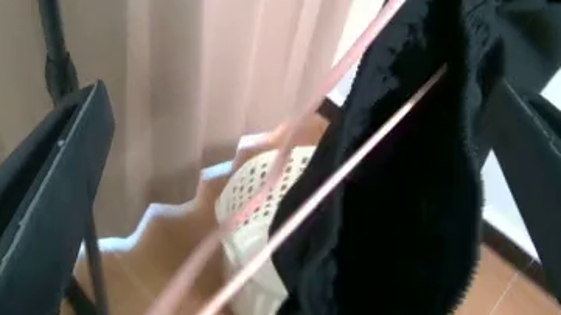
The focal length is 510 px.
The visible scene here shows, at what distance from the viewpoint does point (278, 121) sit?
1699 mm

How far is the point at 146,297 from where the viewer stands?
1.348m

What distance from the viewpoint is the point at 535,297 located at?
1516mm

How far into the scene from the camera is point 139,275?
4.536 feet
